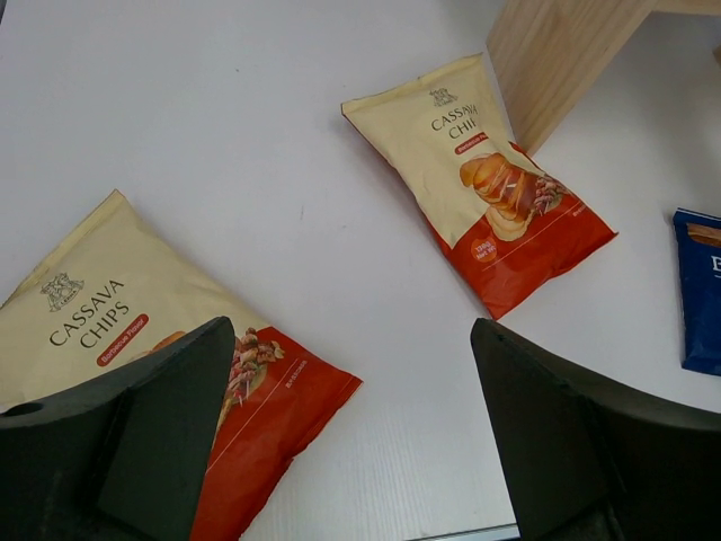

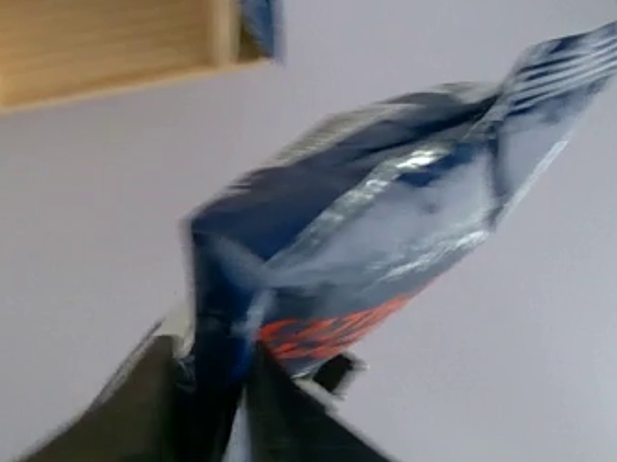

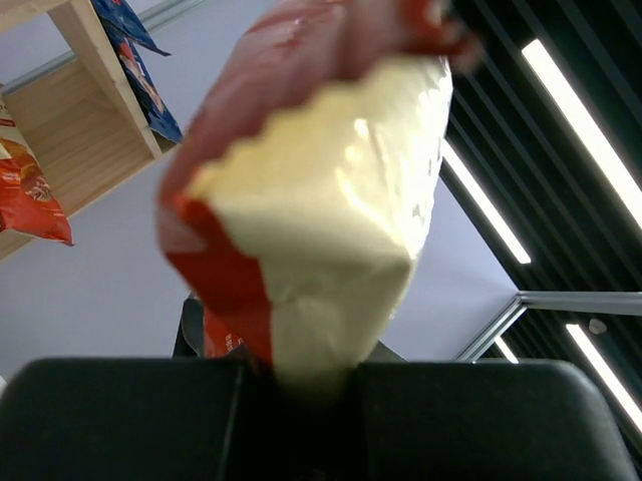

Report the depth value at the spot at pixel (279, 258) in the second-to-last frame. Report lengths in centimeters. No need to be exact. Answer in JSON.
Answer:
{"answer_cm": 12}
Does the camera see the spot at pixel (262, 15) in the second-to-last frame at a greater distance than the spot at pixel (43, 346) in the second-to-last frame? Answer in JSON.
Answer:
{"answer": false}
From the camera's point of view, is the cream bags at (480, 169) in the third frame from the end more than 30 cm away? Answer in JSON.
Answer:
{"answer": true}
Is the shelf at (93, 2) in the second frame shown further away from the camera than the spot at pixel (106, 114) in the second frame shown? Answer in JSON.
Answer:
{"answer": false}
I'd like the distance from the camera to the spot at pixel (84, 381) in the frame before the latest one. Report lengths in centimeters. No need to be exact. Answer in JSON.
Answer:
{"answer_cm": 77}
